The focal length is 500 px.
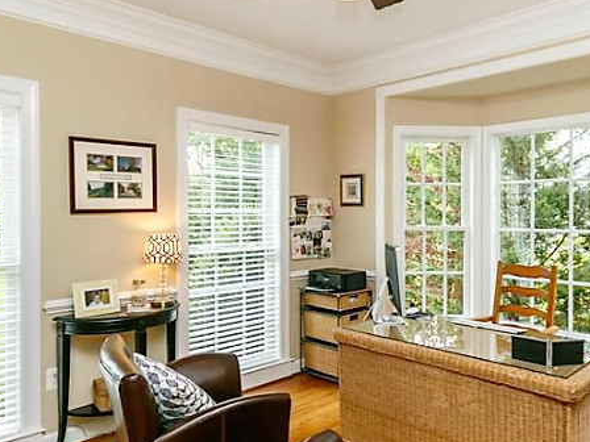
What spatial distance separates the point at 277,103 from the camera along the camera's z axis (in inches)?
171

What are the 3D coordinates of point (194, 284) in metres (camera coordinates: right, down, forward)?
(-0.74, 0.48, 3.88)

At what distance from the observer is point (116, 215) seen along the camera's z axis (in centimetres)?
349

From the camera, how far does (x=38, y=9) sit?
3.15 metres

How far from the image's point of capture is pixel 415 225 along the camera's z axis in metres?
4.31

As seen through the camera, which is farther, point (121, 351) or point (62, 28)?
point (62, 28)

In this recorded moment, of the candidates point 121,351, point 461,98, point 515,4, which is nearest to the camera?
point 121,351

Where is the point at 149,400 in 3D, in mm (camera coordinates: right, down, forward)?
(-544, 683, 1967)

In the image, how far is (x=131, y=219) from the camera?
3552 millimetres

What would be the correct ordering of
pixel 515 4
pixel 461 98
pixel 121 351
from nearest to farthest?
pixel 121 351
pixel 515 4
pixel 461 98

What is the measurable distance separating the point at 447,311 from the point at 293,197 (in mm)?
1694

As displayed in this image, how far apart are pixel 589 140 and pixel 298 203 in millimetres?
2423

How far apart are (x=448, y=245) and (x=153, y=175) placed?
248 centimetres

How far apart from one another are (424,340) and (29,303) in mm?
2299

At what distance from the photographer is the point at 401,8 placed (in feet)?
10.5

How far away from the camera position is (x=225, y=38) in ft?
12.7

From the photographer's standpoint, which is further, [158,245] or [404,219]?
[404,219]

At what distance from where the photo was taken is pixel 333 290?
422 cm

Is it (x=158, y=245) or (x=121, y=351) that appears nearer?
(x=121, y=351)

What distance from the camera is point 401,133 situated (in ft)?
13.9

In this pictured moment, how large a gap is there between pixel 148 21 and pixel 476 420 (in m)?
3.16

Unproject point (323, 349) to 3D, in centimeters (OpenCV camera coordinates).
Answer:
(25, 110, 427)

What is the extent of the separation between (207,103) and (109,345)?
2.13 metres
